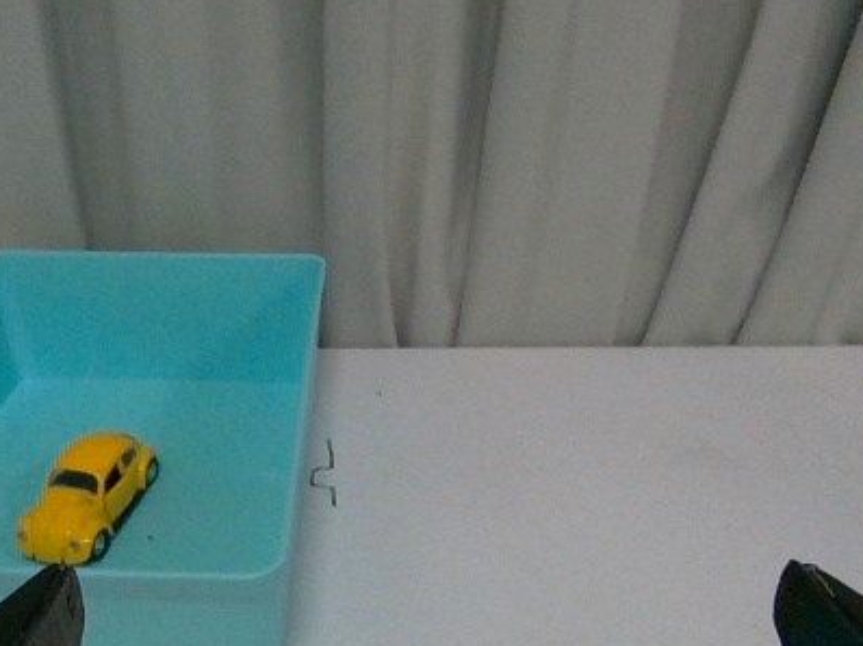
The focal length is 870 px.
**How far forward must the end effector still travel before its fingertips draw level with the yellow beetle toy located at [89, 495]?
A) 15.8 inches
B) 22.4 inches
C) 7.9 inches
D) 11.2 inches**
D

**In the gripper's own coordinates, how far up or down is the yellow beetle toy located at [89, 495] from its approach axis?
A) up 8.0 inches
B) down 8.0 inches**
B

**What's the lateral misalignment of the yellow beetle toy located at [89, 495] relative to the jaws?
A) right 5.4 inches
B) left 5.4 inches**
B

